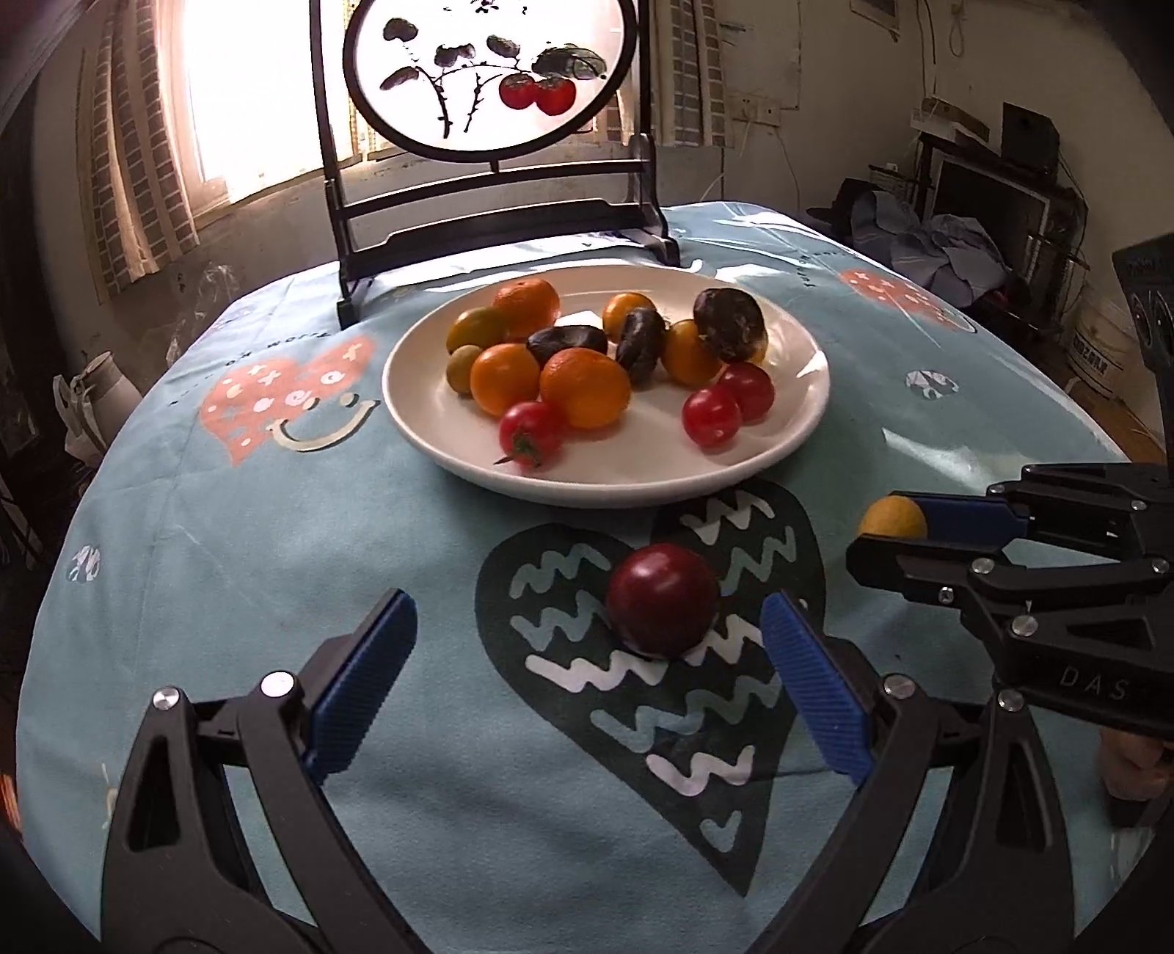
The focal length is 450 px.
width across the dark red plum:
3.8 centimetres
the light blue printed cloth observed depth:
17.1 centimetres
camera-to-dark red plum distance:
13.5 centimetres
